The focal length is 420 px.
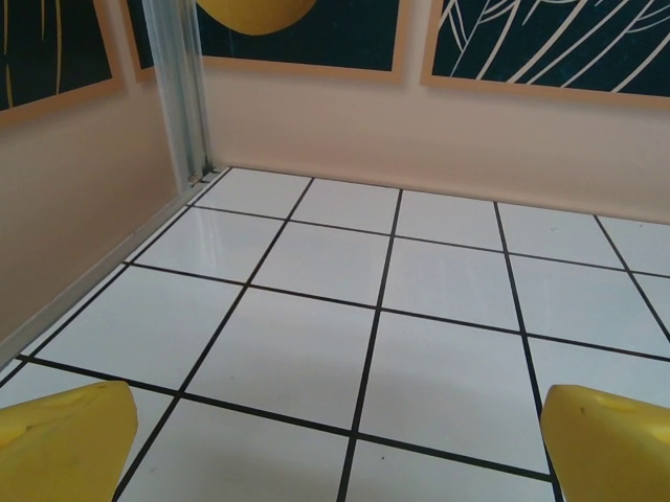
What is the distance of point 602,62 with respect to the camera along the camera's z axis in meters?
0.39

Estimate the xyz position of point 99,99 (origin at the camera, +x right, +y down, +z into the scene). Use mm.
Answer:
(-214, -142, 377)

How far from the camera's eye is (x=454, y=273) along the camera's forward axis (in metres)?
0.34

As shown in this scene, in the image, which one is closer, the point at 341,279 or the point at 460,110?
the point at 341,279

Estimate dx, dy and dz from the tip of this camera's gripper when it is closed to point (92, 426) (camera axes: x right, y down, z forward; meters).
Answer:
(-0.048, -0.001, -0.015)

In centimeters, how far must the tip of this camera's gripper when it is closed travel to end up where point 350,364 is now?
16.5

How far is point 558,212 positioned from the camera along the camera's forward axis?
16.83 inches

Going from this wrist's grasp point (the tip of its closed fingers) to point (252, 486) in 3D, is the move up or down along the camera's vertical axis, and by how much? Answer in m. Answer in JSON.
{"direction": "down", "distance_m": 0.075}

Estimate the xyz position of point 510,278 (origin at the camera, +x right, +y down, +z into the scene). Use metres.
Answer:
(0.143, 0.020, 0.333)

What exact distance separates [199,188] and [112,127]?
0.11 m

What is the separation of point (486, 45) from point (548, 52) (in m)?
0.06

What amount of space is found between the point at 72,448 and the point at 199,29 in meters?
0.48

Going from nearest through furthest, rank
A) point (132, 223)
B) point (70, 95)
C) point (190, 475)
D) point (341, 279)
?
point (190, 475) < point (341, 279) < point (70, 95) < point (132, 223)

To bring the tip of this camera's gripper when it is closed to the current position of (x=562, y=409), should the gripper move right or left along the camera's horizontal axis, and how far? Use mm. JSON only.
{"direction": "right", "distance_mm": 47}

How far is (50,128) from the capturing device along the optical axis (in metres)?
0.33

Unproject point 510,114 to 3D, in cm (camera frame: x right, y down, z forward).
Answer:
(18.5, -14.5, 43.0)

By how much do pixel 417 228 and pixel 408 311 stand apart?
118 mm

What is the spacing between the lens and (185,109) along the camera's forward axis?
18.55 inches

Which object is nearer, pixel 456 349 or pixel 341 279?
pixel 456 349

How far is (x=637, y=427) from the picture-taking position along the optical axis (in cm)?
6.9

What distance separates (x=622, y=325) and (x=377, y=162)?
0.29 metres

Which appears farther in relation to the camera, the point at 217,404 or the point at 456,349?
the point at 456,349

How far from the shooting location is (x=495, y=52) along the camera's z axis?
0.40 m

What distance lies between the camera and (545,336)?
28.1 cm

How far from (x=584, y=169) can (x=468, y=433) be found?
0.35 metres

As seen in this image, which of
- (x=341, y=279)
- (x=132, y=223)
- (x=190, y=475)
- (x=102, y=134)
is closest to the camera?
(x=190, y=475)

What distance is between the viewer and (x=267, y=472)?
0.20 m
